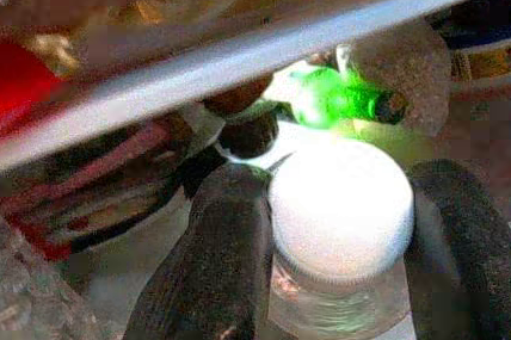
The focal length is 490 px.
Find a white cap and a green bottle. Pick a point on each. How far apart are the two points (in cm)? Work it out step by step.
White cap: pixel (339, 193), depth ≈ 9.2 cm
Green bottle: pixel (324, 98), depth ≈ 50.5 cm
Offset across the image ≈ 7.1 cm
Depth offset = 50.5 - 9.2 = 41.3 cm
Distance = sqrt(offset across the image^2 + depth offset^2) = sqrt(7.1^2 + 41.3^2) = 41.9 cm
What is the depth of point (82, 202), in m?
0.394
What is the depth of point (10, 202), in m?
0.383
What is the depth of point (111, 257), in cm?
40.5
